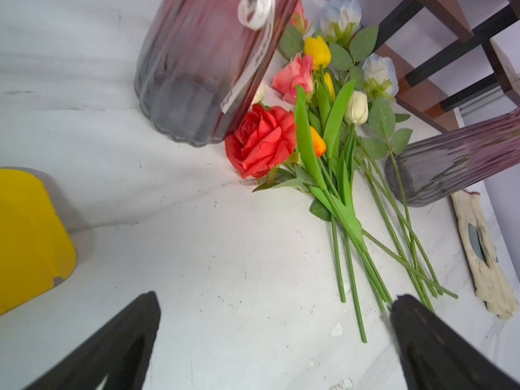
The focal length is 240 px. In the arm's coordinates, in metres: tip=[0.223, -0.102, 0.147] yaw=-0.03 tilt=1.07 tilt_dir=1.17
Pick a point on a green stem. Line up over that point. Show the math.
Green stem: at (345, 240)
Going straight down, the gripper lands at: (187, 308)
Error right in the picture ~ 0.184 m
Error up in the picture ~ 0.072 m
Picture right, in the arm's axes = (cos(yaw), sin(yaw)) = (cos(-0.03), sin(-0.03)) = (1.000, -0.030)
Picture up, in the arm's axes = (-sin(yaw), cos(yaw)) = (0.030, 1.000)
Move = error right * picture right + error up * picture up = 0.184 * (1.000, -0.030) + 0.072 * (0.030, 1.000) = (0.186, 0.066) m
Target = tip + move = (0.223, -0.102) + (0.186, 0.066) = (0.409, -0.036) m
Distance to move = sqrt(0.186**2 + 0.066**2) = 0.197 m
Lined up before the move (within 0.02 m)? 0.197 >= 0.02, so no
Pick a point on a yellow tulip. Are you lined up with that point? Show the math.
Yellow tulip: at (317, 49)
Going straight down, the gripper lands at: (187, 308)
Error right in the picture ~ 0.111 m
Error up in the picture ~ 0.301 m
Picture right, in the arm's axes = (cos(yaw), sin(yaw)) = (cos(-0.03), sin(-0.03)) = (1.000, -0.030)
Picture up, in the arm's axes = (-sin(yaw), cos(yaw)) = (0.030, 1.000)
Move = error right * picture right + error up * picture up = 0.111 * (1.000, -0.030) + 0.301 * (0.030, 1.000) = (0.120, 0.298) m
Target = tip + move = (0.223, -0.102) + (0.120, 0.298) = (0.343, 0.196) m
Distance to move = sqrt(0.120**2 + 0.298**2) = 0.321 m
Lined up (within 0.02 m)? 0.321 >= 0.02, so no
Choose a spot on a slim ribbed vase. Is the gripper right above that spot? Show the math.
Slim ribbed vase: at (451, 160)
Going straight down, the gripper lands at: (187, 308)
Error right in the picture ~ 0.315 m
Error up in the picture ~ 0.175 m
Picture right, in the arm's axes = (cos(yaw), sin(yaw)) = (cos(-0.03), sin(-0.03)) = (1.000, -0.030)
Picture up, in the arm's axes = (-sin(yaw), cos(yaw)) = (0.030, 1.000)
Move = error right * picture right + error up * picture up = 0.315 * (1.000, -0.030) + 0.175 * (0.030, 1.000) = (0.320, 0.166) m
Target = tip + move = (0.223, -0.102) + (0.320, 0.166) = (0.543, 0.064) m
Distance to move = sqrt(0.320**2 + 0.166**2) = 0.360 m
Lined up (within 0.02 m)? 0.360 >= 0.02, so no
